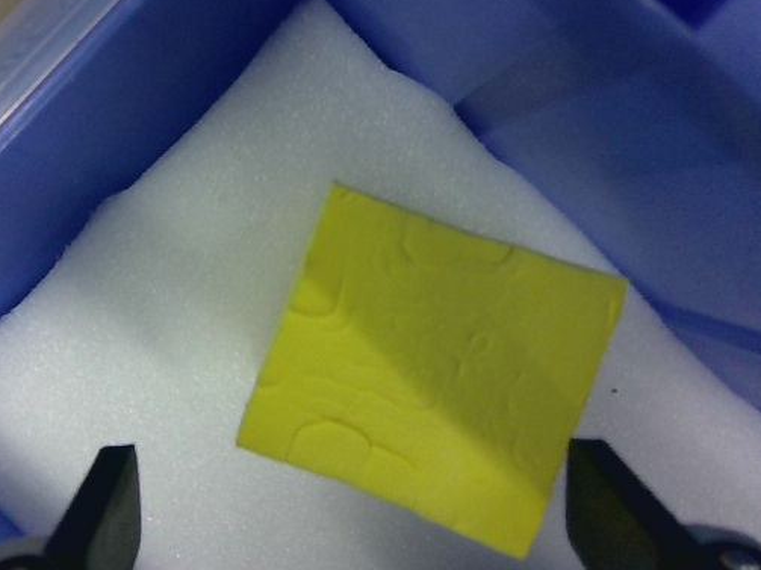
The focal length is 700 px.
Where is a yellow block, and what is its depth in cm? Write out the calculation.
Pixel: (428, 374)
Opposite edges: (284, 311), (576, 421)
Size in the image = sqrt((576 - 284)^2 + (421 - 311)^2) = 312 px
Real size ≈ 6.1 cm
Depth = focal length * real size / size in the image = 700 * 6.1 / 312 = 13.7 cm
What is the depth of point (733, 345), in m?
0.167
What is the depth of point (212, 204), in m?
0.201
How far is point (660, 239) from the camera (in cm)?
15.6
